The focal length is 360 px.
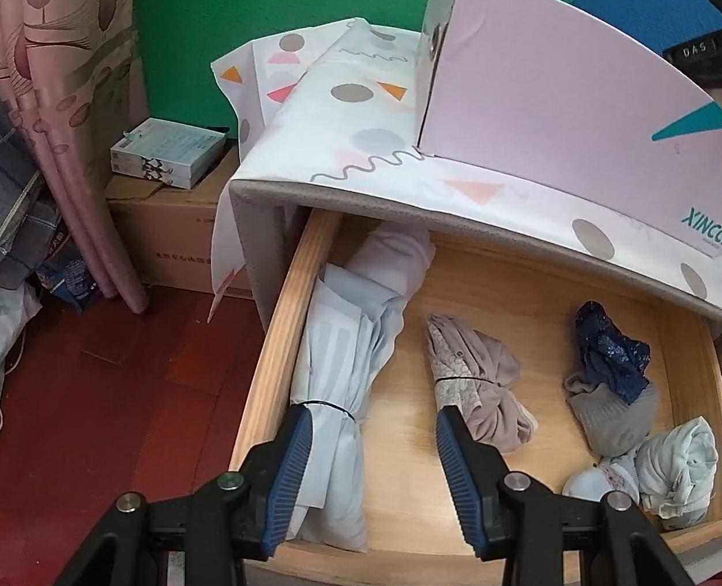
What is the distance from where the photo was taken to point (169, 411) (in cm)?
52.1

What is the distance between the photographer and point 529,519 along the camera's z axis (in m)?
0.058

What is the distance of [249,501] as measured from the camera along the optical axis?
0.215ft

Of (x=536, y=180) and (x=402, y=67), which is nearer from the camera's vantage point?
(x=536, y=180)

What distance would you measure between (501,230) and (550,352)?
0.585ft

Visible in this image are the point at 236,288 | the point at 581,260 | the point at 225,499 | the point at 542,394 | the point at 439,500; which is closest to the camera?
the point at 225,499

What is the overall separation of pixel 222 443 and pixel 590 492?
51.4 centimetres

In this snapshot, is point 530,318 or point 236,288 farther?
point 236,288

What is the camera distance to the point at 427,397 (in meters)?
0.255

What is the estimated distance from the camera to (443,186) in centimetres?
17.9

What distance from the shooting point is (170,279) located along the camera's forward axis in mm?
625

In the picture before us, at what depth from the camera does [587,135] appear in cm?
16.0

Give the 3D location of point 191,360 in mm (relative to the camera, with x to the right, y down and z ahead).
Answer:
(-304, 117, 576)

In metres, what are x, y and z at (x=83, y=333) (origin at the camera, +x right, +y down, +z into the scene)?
(-0.585, 0.072, 0.574)

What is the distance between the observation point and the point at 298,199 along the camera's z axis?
17.2cm

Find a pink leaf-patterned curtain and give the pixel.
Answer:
(61, 94)

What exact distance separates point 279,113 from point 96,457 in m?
0.629

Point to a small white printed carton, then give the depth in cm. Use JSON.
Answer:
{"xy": [168, 152], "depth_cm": 48.8}

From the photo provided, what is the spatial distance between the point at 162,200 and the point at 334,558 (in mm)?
529

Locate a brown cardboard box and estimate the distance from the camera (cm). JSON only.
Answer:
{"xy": [171, 244], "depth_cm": 53.9}

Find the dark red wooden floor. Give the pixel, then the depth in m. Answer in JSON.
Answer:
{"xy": [108, 382], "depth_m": 0.529}
